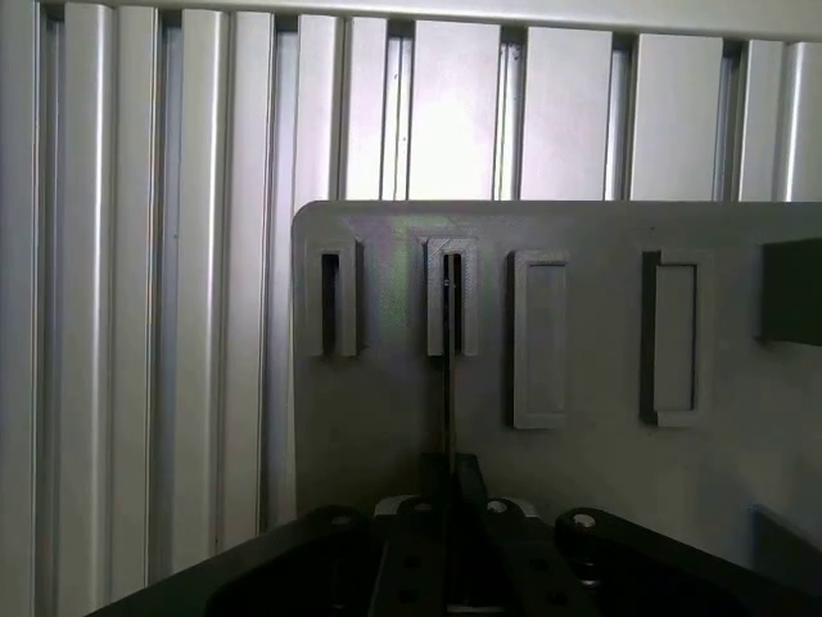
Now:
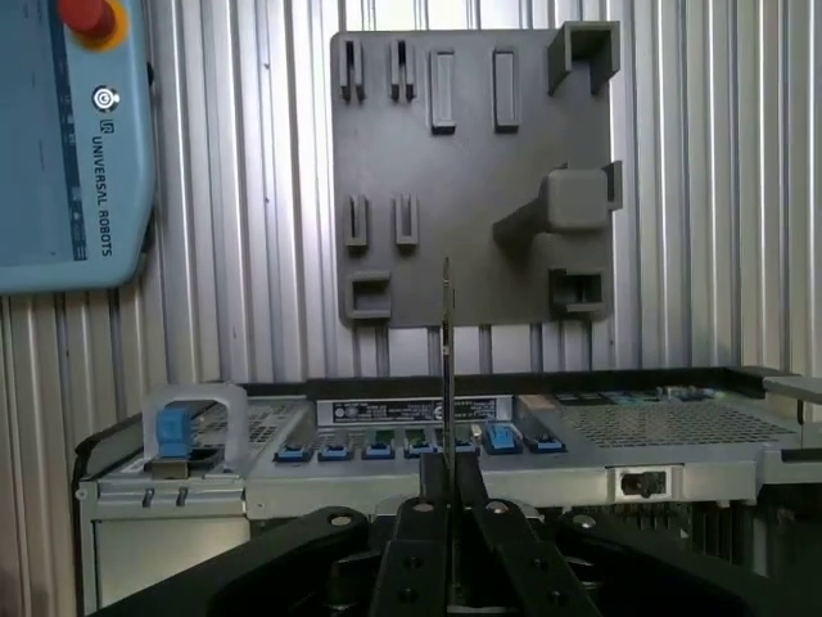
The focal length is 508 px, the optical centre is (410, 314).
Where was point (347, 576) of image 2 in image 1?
on the gripper
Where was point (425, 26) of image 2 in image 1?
[512, 194]
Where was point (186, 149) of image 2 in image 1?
out of view
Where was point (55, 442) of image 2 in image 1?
out of view
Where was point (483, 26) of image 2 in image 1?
[635, 196]
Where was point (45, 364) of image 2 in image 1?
out of view
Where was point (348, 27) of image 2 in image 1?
[350, 186]
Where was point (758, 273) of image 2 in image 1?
out of view
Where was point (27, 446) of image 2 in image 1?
out of view
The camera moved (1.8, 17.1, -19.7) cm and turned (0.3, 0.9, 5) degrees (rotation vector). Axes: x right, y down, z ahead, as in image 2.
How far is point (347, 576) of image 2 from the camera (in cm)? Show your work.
In image 1: it moves with the camera, so can't triangulate
Depth by eye ≈ 9.6 cm
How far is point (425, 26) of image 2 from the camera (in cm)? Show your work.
In image 1: (512, 194)
Lens distortion: small
Without the rotation = (512, 194) rotated by (-0.3, -0.9, -5) degrees = (493, 189)
Shift in y = 189 - 26 = 163 px
Pixels from centre = 189 - 314 = -125 px
Depth = (focal length * move down - pixels from centre * move ahead) / shift = (508 * 17.1 - (-125) * (-19.7)) / 163 = (8686.8 - 2462.5) / 163 = 6224.3 / 163 = 38.2 cm
